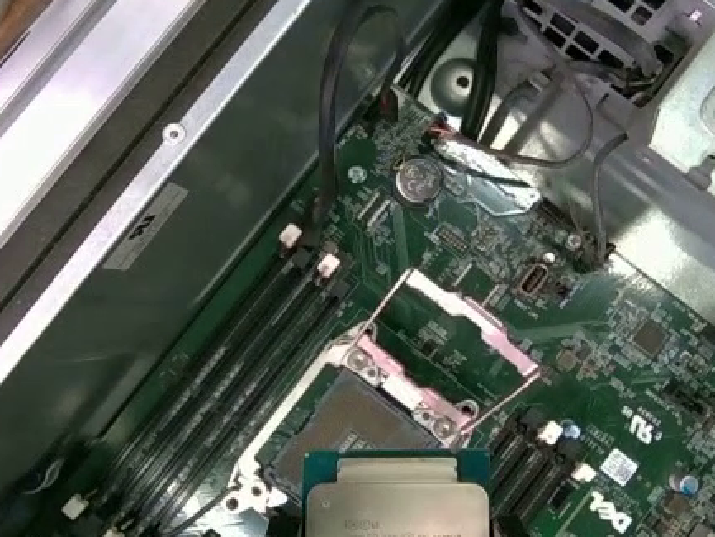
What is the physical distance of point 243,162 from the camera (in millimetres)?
216

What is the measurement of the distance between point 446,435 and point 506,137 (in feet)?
0.466

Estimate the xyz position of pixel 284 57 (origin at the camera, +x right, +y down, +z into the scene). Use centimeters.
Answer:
(-2.0, -5.9, 18.1)

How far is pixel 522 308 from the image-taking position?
28.7 centimetres

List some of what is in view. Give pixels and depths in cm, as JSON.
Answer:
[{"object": "green circuit board", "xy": [669, 354], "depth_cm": 28.4}, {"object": "cpu cover", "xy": [416, 389], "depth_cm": 27.6}]

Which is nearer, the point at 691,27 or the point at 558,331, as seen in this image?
the point at 691,27

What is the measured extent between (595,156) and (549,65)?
0.051m

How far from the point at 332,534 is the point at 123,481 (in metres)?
0.172

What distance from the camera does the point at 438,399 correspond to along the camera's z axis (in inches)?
10.76

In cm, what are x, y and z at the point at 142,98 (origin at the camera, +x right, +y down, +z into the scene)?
(-4.7, -3.7, 14.4)

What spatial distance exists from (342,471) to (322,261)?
0.133 meters

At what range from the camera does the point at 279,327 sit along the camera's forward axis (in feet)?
0.936

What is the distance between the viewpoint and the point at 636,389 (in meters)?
0.283

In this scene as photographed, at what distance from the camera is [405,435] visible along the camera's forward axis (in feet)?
0.920

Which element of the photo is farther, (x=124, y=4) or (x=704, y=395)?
(x=124, y=4)

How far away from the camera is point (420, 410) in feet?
0.914

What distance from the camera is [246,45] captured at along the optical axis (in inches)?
5.74
